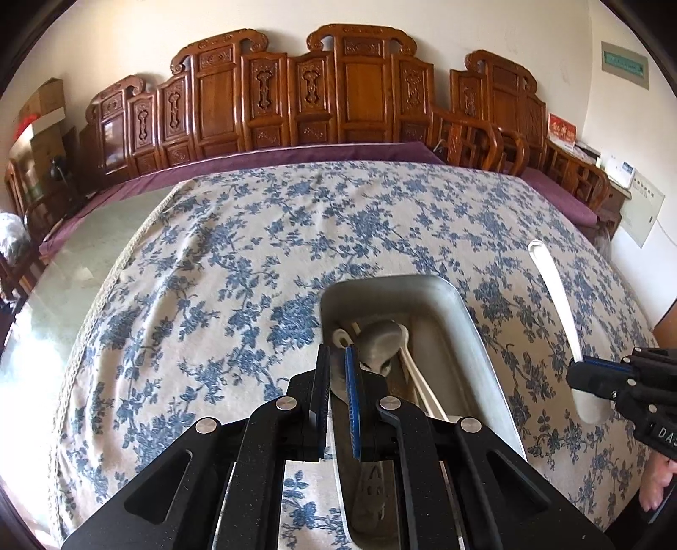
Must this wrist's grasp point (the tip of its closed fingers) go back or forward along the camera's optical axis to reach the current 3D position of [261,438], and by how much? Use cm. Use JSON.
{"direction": "back", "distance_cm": 6.8}

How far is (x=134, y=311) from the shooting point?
0.259 metres

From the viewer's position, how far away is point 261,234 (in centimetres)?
36.5

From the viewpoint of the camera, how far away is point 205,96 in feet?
2.909

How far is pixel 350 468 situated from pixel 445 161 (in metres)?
1.139

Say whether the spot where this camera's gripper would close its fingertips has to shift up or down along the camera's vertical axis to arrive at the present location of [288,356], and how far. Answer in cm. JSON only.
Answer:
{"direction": "down", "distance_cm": 2.8}

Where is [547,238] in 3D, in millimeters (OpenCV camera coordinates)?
(411, -97, 383)

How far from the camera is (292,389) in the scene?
3.61 inches

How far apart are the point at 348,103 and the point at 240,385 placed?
122.8 centimetres

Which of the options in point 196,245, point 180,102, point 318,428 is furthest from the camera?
point 180,102

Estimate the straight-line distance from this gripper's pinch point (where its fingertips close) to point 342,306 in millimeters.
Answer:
103

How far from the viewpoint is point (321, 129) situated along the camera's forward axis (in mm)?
1049

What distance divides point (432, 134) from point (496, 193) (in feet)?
2.456

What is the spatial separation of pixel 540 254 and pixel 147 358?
1.178 ft

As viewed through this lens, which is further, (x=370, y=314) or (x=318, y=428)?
(x=370, y=314)

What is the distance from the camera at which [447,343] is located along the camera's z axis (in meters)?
0.233

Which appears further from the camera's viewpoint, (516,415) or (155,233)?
(155,233)

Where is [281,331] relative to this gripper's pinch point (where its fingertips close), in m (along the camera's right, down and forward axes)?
(-0.056, 0.008, 0.120)

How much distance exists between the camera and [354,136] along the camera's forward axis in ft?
3.525

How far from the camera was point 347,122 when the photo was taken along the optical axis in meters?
1.036

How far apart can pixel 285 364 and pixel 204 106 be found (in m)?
1.325

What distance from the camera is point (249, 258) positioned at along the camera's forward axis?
32.6 centimetres

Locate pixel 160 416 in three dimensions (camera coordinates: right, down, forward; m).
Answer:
(-0.165, 0.119, 0.177)

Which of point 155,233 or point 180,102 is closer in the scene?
point 155,233

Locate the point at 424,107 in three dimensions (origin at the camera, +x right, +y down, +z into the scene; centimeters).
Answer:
(42.2, -88.2, 99.8)

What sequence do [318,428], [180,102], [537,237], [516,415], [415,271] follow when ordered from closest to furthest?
[318,428], [516,415], [415,271], [537,237], [180,102]

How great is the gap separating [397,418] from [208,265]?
1.045 feet
